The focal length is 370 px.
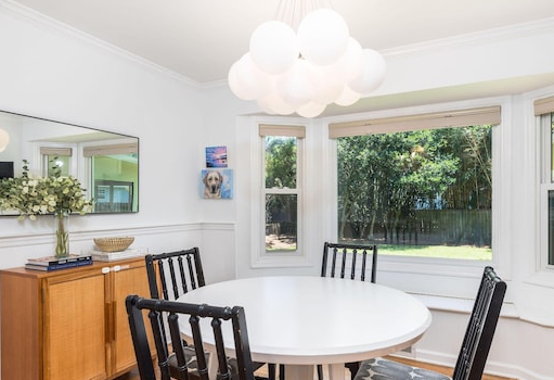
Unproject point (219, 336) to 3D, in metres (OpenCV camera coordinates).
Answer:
(-0.17, 0.43, 1.08)

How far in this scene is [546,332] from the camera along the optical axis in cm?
241

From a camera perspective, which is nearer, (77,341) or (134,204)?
(77,341)

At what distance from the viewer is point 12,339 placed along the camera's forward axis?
218cm

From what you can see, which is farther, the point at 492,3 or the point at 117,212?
the point at 117,212

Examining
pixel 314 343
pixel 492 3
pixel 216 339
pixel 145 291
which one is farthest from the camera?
pixel 145 291

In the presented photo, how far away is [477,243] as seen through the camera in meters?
3.06

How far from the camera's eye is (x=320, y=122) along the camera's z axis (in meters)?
3.67

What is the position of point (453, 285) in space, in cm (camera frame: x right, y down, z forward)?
(151, 81, 307)

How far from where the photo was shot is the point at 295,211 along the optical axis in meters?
3.71

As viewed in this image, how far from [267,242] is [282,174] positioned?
69 centimetres

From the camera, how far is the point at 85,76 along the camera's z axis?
2766mm

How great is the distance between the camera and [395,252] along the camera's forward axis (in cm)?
341

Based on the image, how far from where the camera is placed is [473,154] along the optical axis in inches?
122

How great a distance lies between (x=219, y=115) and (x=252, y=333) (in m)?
2.69

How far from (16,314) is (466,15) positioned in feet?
10.6

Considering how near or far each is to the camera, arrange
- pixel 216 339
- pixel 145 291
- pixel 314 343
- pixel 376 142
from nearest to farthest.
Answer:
pixel 216 339
pixel 314 343
pixel 145 291
pixel 376 142

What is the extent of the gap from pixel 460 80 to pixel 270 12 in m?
1.42

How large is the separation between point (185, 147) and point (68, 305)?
1.81 m

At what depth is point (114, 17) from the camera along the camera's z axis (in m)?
2.50

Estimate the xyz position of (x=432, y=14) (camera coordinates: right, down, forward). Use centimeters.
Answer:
(99, -111, 236)

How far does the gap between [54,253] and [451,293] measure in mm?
3025

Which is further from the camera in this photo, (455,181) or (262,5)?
(455,181)
